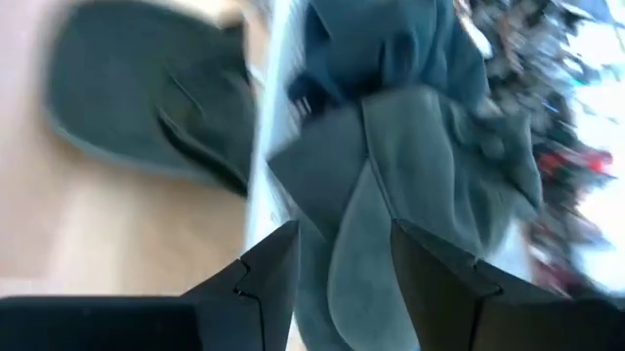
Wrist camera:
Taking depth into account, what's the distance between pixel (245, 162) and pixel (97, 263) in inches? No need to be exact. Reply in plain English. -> ~7 inches
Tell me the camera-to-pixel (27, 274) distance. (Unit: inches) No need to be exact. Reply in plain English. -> 9 inches from the camera.
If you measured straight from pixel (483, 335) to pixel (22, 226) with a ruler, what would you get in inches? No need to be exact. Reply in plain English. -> Straight line: 12 inches.
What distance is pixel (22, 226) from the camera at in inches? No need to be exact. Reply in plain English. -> Roughly 9 inches.
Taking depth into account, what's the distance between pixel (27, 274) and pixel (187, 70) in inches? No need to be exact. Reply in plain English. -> Approximately 9 inches.
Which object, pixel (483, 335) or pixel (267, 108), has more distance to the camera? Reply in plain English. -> Pixel (267, 108) is deeper.
